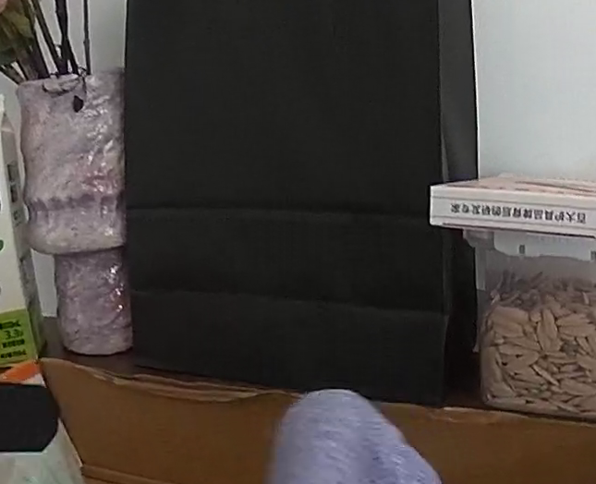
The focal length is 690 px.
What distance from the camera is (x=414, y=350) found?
43.9 centimetres

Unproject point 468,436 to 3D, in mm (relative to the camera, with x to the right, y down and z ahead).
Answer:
(70, 80, 270)

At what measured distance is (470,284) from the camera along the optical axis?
458 millimetres

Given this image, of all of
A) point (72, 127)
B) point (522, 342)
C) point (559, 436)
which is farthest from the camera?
point (72, 127)

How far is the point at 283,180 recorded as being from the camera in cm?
46.5

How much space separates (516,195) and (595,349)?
12.0cm

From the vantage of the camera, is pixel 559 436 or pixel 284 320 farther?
pixel 284 320

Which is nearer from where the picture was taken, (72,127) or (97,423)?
(97,423)

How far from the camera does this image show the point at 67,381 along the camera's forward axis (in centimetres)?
35.7

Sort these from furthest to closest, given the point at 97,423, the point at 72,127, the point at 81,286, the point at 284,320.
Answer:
the point at 81,286 → the point at 72,127 → the point at 284,320 → the point at 97,423

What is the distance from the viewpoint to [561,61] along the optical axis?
47.6cm

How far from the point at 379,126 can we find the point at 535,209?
125 millimetres

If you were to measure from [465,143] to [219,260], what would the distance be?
0.192 m

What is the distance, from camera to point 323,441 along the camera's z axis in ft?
0.458

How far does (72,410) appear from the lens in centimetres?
36.1

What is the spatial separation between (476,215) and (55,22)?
1.366 ft

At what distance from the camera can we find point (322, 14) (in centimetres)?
43.5

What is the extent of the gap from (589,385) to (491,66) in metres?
0.250

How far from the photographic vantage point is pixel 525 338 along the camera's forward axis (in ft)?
1.329

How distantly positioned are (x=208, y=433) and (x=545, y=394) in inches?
8.55

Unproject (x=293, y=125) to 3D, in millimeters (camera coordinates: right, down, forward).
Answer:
(-4, -78, 456)

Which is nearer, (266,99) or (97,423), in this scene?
(97,423)

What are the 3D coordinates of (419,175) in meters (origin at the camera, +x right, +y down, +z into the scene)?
(0.073, -0.042, 0.418)
